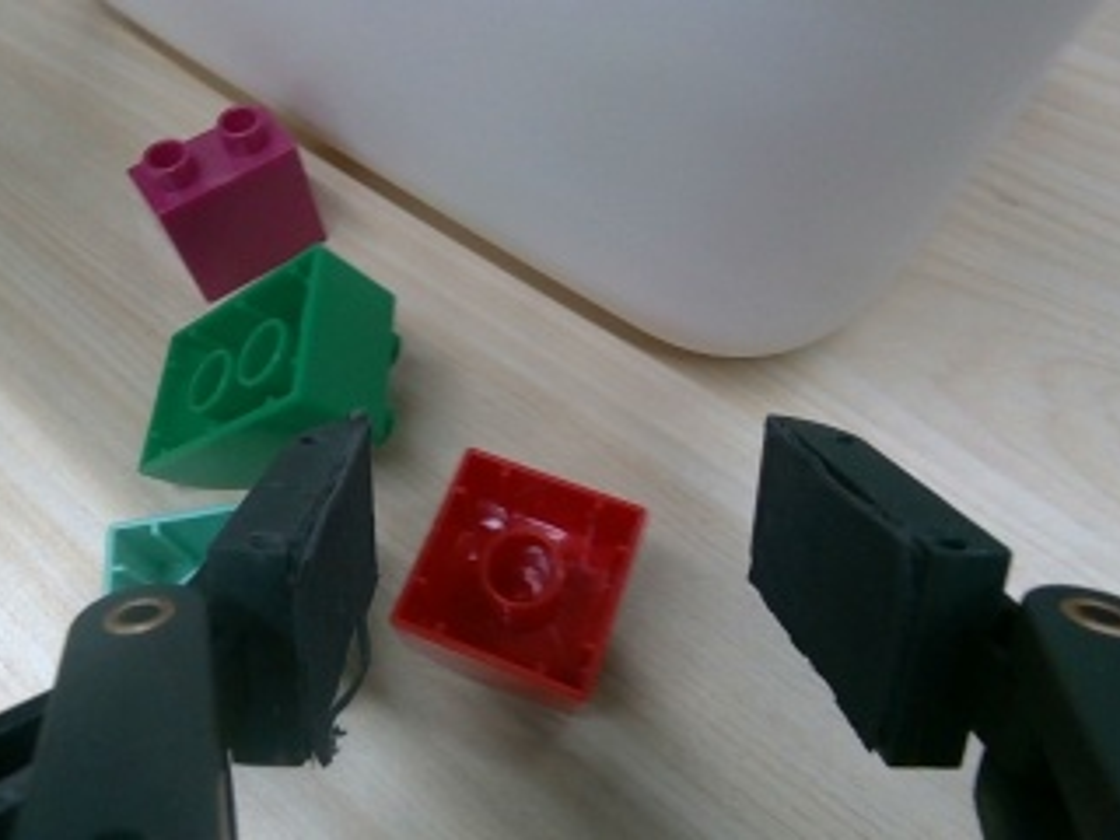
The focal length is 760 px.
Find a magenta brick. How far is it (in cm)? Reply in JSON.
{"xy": [225, 183], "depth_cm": 15.2}
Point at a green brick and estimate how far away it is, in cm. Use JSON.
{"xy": [281, 358], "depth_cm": 13.1}
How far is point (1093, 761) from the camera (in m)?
0.05
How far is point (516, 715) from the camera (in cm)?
12.9
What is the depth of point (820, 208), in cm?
11.2
